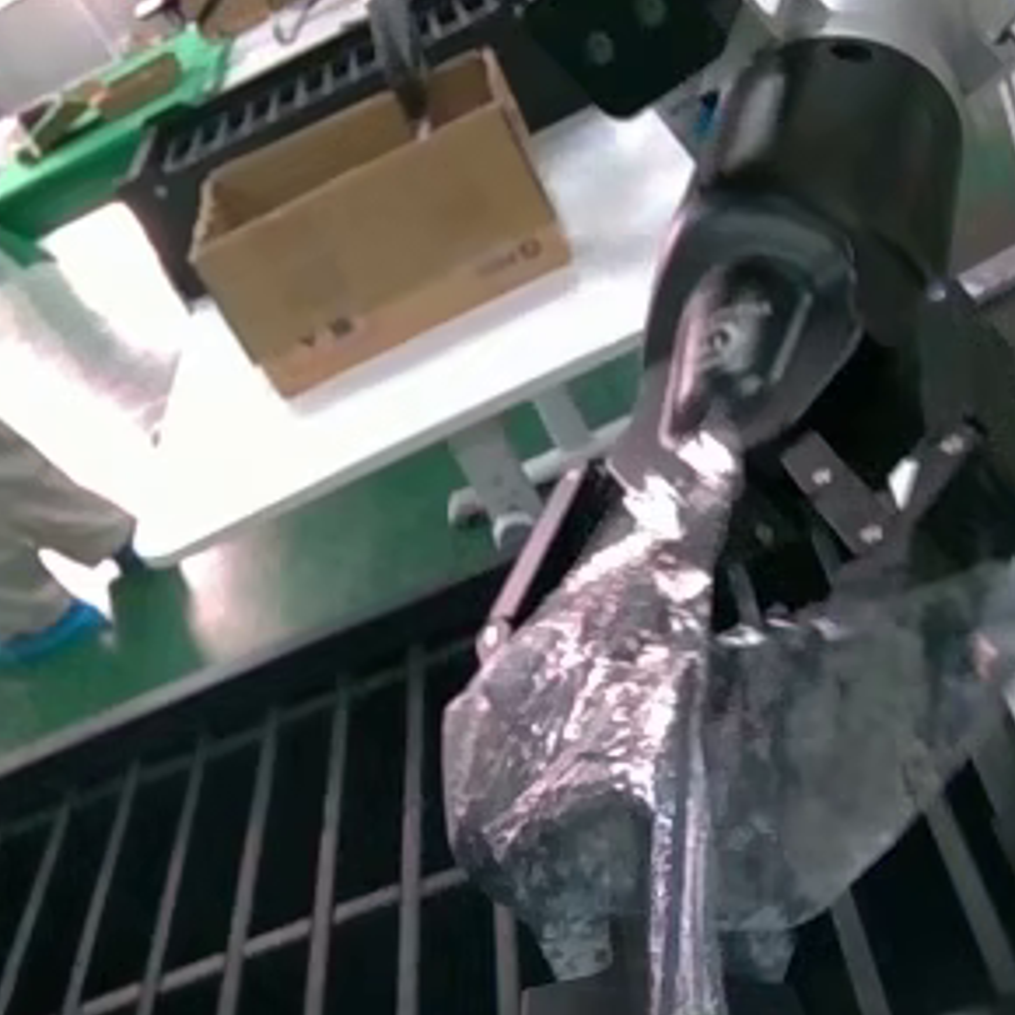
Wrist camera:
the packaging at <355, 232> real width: 30 cm.
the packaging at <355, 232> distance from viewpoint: 122 cm.
